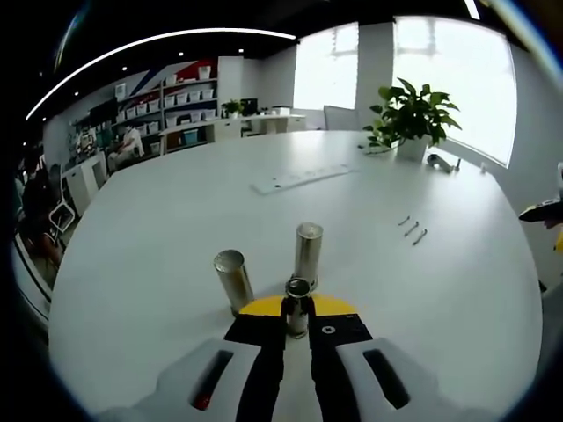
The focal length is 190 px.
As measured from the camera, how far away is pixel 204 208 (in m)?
0.275

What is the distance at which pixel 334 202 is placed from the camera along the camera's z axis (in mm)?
305

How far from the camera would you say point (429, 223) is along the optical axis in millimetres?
260

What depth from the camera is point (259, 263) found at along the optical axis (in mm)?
189

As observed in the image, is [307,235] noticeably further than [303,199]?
No

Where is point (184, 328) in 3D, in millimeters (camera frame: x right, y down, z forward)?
(-94, 97, 116)

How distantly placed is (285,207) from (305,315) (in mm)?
197

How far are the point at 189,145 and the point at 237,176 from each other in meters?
4.417

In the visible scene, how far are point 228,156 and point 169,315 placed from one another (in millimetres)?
498

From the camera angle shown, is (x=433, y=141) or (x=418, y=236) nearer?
(x=418, y=236)

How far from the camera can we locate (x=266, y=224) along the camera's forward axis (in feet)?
0.811

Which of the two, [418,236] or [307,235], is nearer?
[307,235]

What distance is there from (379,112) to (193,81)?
464.2cm

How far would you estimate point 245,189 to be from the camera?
1.097 ft

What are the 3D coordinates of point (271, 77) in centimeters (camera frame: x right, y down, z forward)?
(-62.0, -362.7, 393.1)

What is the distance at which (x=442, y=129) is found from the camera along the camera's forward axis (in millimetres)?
544

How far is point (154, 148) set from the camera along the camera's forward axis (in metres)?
3.292

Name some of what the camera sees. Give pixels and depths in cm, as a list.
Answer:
- potted plant (414, 120): 55.7 cm
- white power strip (304, 178): 38.7 cm
